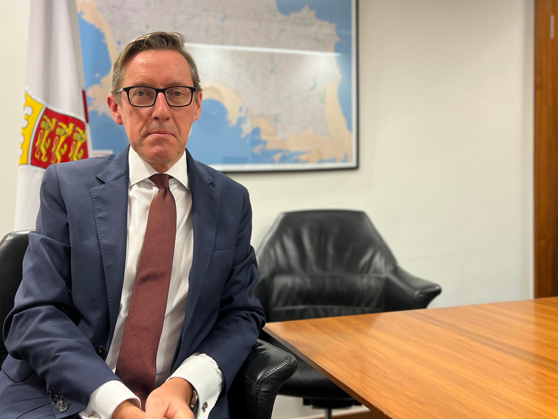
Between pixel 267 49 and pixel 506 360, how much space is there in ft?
7.02

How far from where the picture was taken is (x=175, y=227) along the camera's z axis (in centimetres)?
134

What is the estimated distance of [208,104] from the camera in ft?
8.96

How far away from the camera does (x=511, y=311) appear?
1685 mm

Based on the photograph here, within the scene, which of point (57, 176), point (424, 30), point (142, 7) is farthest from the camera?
point (424, 30)

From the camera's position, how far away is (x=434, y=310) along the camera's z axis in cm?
172

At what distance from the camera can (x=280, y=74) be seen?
2854 millimetres

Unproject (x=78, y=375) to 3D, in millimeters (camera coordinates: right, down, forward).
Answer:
(-458, 380, 1095)

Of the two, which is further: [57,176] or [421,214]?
[421,214]

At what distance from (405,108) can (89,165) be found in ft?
7.45

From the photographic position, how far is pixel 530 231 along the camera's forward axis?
138 inches

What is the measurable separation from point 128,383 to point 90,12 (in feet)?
6.58

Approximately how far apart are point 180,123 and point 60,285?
21.3 inches

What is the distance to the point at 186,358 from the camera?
130 centimetres

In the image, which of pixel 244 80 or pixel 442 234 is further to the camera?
pixel 442 234

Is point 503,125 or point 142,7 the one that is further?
point 503,125

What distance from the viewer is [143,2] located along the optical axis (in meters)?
2.56

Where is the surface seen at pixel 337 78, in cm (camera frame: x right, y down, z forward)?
(35, -78, 297)

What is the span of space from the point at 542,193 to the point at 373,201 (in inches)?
49.1

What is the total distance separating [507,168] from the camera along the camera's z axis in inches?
135

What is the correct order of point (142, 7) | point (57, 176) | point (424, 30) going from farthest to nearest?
1. point (424, 30)
2. point (142, 7)
3. point (57, 176)

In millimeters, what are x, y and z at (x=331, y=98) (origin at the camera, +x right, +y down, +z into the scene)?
(312, -664, 2963)

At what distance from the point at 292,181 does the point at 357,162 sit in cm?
44
